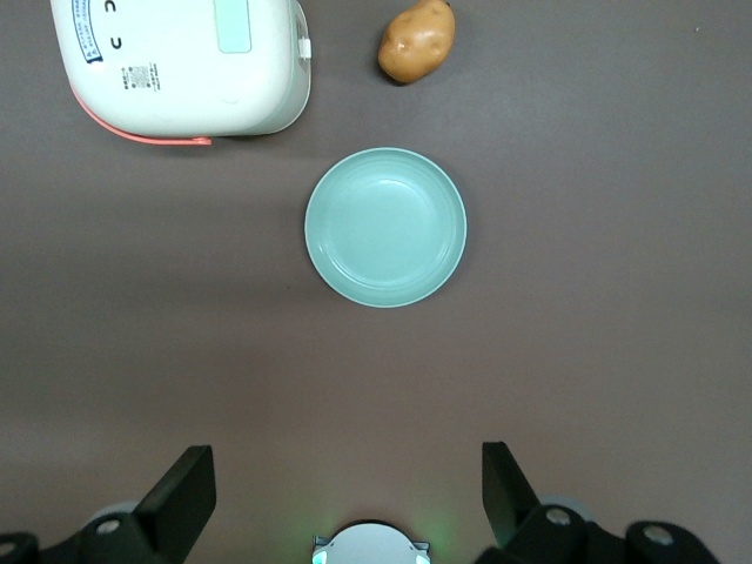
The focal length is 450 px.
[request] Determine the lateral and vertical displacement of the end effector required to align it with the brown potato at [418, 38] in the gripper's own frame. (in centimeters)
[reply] 4.7 centimeters right, 26.6 centimeters up
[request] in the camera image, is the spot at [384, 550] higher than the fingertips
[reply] no
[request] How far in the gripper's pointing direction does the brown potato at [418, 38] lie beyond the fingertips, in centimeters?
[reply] around 35.0 centimeters
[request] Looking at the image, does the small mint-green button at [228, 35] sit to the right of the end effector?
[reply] no
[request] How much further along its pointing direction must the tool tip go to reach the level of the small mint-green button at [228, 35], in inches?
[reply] around 8.9 inches
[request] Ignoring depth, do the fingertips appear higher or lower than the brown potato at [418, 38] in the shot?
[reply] lower
